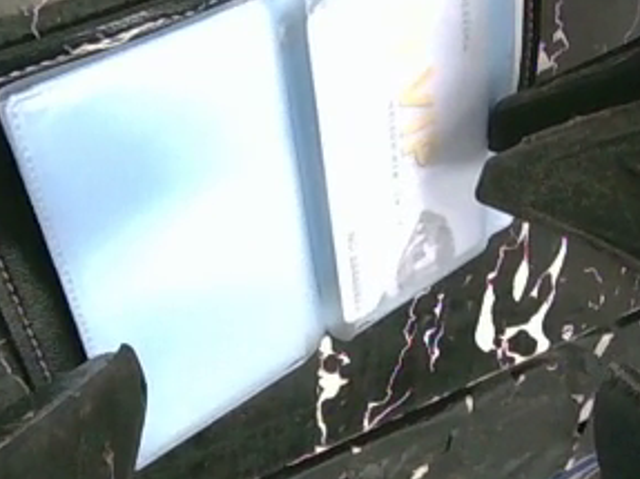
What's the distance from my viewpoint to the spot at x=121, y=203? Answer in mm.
184 millimetres
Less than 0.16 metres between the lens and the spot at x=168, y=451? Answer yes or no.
No
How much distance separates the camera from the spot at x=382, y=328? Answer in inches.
10.2 inches
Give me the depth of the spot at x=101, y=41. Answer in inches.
6.9 inches
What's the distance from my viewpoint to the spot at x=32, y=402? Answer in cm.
11.8 centimetres
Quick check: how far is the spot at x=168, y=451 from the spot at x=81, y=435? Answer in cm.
11.3 centimetres
